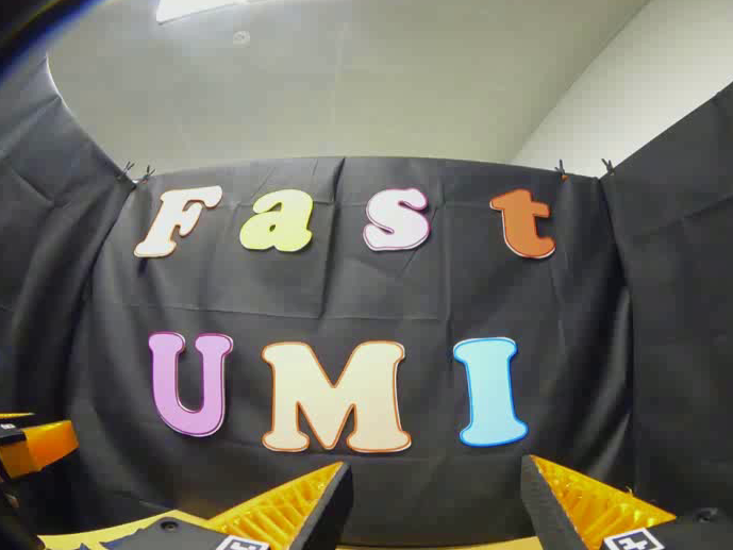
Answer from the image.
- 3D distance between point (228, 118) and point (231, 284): 191.4cm
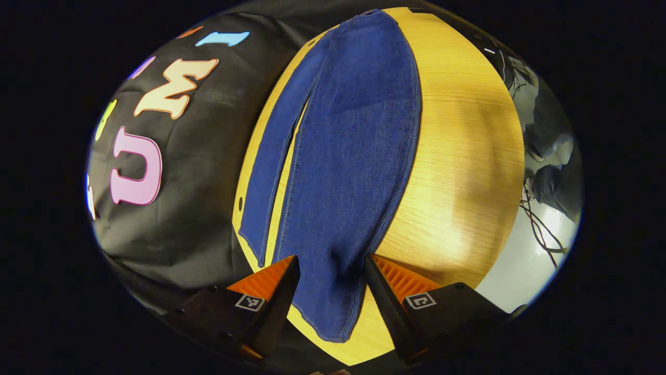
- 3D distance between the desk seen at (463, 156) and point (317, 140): 17.0cm
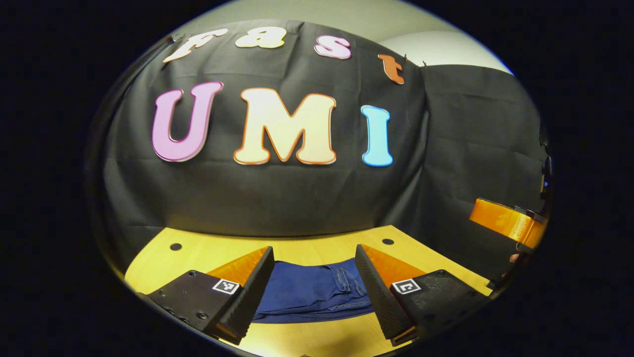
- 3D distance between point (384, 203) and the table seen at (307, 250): 43.6cm
